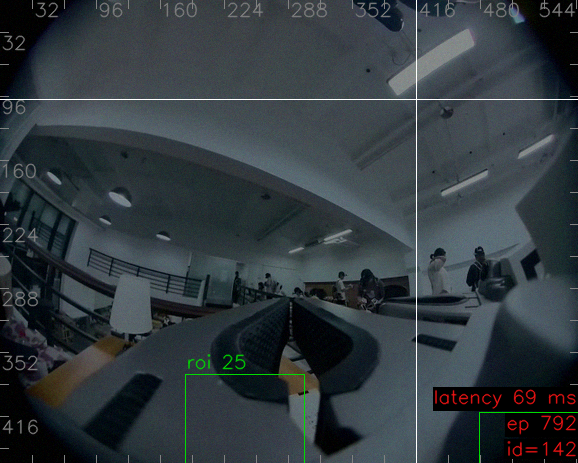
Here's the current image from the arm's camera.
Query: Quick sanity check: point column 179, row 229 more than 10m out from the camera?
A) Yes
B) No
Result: B) No
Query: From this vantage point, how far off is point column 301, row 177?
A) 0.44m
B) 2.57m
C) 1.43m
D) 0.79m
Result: C) 1.43m
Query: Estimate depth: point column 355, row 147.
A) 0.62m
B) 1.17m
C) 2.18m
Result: C) 2.18m
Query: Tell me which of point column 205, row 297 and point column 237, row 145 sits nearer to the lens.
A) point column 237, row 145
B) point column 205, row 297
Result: A) point column 237, row 145
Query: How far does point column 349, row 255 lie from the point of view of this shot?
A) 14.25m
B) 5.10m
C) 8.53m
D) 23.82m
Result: B) 5.10m
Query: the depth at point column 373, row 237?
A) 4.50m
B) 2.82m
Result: A) 4.50m
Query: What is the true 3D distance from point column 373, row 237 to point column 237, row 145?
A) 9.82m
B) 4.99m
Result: B) 4.99m
